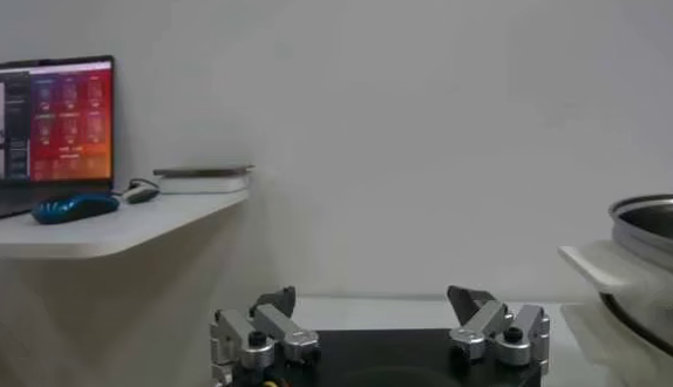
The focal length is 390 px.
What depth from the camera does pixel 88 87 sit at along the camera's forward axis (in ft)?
2.446

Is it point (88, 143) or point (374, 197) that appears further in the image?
point (88, 143)

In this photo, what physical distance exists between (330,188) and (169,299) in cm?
40.8

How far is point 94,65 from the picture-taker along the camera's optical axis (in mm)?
745

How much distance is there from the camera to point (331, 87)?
663mm

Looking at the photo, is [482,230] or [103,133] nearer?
[482,230]

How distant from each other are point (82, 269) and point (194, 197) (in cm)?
39.3

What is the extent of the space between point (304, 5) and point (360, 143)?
0.820ft

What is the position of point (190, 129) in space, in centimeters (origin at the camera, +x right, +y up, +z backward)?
(-27.0, 11.8, -72.7)

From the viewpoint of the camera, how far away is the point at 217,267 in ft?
2.467

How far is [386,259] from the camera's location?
2.232 feet

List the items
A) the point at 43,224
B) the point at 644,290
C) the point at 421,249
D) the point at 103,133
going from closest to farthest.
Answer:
the point at 644,290
the point at 43,224
the point at 421,249
the point at 103,133

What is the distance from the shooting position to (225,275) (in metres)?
0.750

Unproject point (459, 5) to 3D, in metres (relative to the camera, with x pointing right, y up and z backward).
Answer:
(0.195, 0.298, -0.606)

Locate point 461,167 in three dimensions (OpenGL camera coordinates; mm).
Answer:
(209, 44, -635)

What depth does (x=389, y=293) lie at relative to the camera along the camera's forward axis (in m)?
0.686

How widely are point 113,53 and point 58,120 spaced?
0.547 feet

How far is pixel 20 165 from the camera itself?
765 mm

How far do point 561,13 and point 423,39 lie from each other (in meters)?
0.210

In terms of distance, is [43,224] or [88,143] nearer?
[43,224]

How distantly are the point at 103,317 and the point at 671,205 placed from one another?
3.200 ft

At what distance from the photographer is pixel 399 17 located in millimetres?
627

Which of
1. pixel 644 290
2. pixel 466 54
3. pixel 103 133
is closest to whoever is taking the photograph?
pixel 644 290
